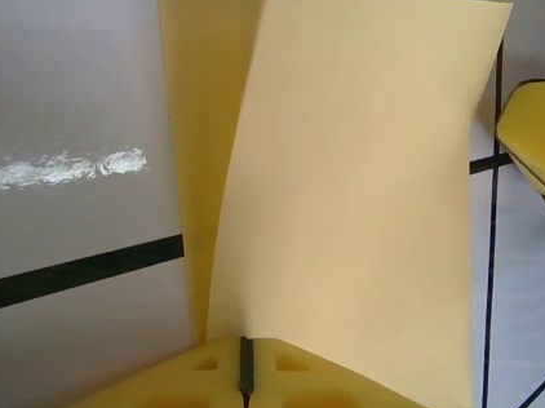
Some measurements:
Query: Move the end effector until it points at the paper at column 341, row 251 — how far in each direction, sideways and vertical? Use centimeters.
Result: 2.0 cm to the right, then 1.2 cm up
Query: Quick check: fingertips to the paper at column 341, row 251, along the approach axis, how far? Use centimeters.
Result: 1.9 cm
